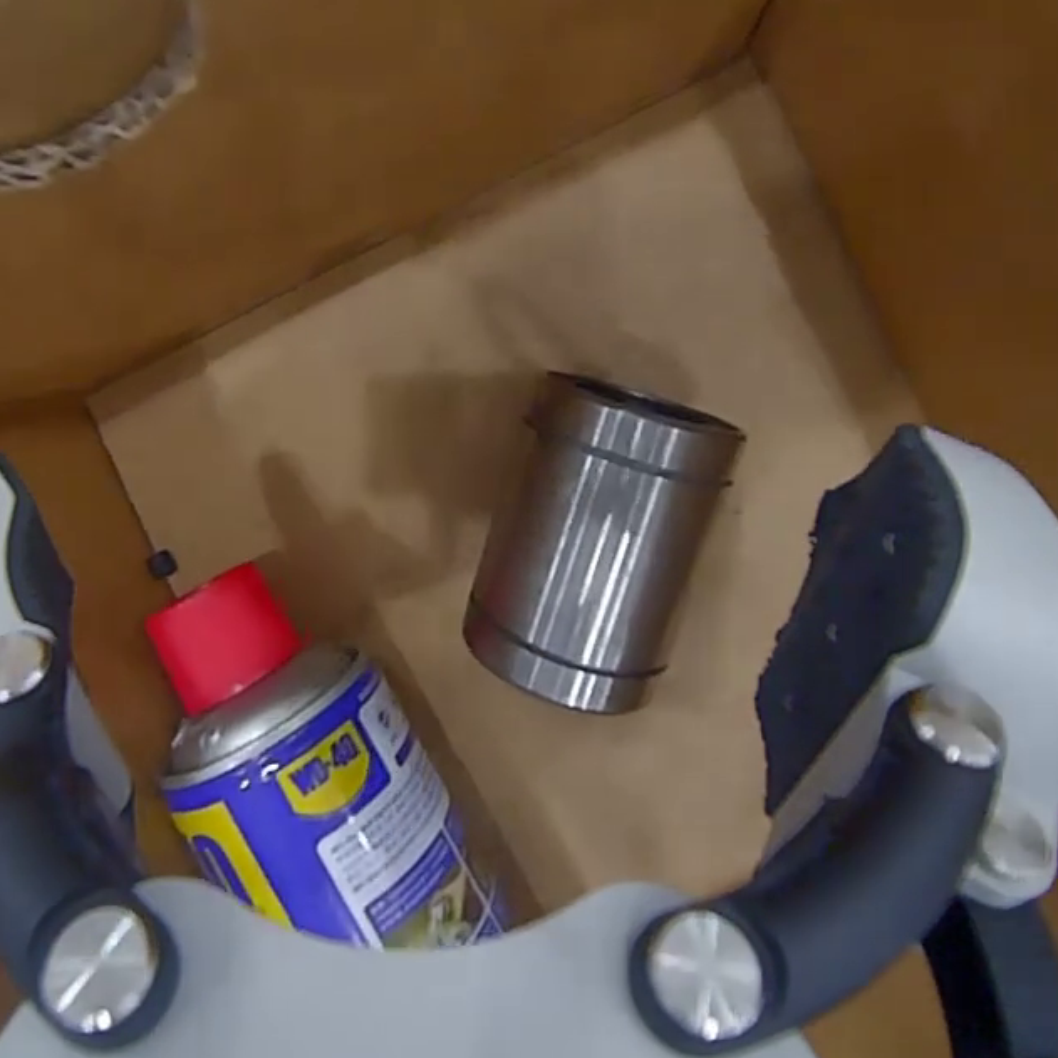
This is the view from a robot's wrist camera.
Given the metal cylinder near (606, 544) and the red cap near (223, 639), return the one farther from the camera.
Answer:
red cap
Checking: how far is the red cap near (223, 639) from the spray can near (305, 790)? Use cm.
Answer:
4.3
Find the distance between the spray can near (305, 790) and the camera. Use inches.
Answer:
7.3
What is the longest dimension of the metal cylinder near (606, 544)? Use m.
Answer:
0.071
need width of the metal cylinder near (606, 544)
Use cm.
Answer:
4.6
